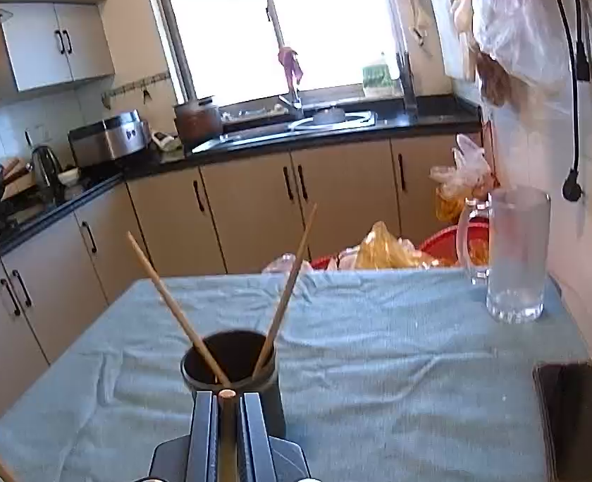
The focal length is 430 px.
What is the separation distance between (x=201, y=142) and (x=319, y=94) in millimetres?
620

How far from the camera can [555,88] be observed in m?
0.57

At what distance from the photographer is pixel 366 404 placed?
1.335 feet

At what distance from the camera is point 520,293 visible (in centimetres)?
48.3

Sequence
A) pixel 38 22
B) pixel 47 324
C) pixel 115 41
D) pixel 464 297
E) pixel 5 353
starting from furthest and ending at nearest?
pixel 115 41
pixel 38 22
pixel 47 324
pixel 5 353
pixel 464 297

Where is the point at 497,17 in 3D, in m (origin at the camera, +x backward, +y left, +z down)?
(-0.600, -0.349, -0.376)

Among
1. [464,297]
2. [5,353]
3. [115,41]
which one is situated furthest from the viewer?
[115,41]

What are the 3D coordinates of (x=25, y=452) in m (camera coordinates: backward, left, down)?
(-0.373, 0.298, 0.234)

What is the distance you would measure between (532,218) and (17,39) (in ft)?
6.17

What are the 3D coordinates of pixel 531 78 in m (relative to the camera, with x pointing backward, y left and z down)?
(-0.599, -0.392, -0.270)

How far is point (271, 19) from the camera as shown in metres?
1.95

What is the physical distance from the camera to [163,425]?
409 millimetres

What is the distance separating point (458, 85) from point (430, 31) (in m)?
0.26

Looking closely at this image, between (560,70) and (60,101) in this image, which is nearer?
(560,70)

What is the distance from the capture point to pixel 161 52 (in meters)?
2.02

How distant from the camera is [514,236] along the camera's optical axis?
460 millimetres

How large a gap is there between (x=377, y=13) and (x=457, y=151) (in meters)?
1.03

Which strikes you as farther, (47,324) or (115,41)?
(115,41)

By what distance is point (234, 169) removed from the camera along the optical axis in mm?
1624

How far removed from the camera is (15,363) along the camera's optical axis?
1066mm

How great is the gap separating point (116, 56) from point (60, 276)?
1.36 m

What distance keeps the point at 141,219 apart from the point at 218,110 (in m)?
0.65

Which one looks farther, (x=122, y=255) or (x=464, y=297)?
(x=122, y=255)
